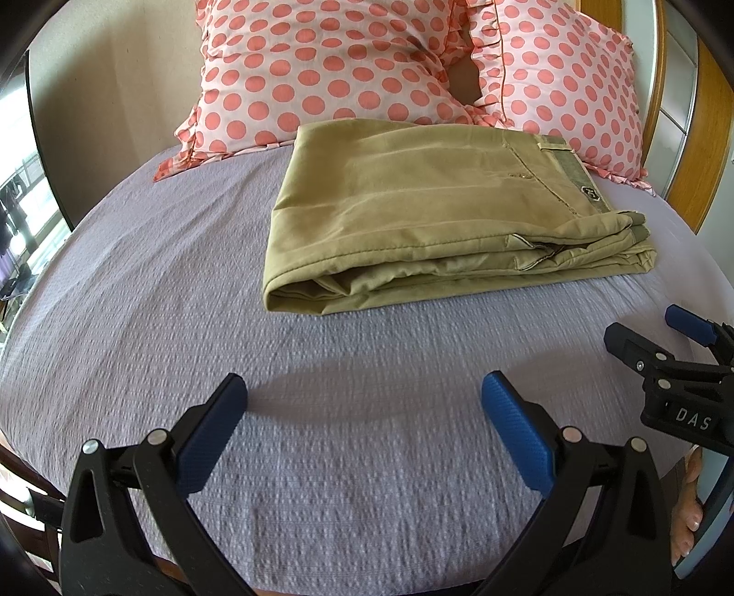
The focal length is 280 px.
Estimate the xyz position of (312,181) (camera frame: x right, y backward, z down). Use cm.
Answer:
(-3.9, -19.2, -8.7)

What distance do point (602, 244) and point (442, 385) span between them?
165 mm

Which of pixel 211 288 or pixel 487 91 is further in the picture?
pixel 487 91

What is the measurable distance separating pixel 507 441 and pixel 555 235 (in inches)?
4.77

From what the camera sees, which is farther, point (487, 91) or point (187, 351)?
point (487, 91)

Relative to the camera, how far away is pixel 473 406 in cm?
10.9

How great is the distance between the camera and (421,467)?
0.307 ft

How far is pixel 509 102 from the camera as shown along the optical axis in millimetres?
332

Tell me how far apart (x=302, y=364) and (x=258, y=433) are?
0.122ft

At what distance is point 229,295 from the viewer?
149mm

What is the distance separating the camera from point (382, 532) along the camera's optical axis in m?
0.076

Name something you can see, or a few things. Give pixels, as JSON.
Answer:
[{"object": "lilac bedspread", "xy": [230, 367]}]

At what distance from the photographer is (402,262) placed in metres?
0.133

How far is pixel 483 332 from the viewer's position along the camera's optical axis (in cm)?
13.4

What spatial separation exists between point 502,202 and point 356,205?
0.329 feet

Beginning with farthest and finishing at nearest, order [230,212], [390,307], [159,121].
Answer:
[159,121] > [230,212] > [390,307]

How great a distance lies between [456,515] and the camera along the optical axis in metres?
0.079

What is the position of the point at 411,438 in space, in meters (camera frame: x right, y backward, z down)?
(0.018, -0.102, 0.055)
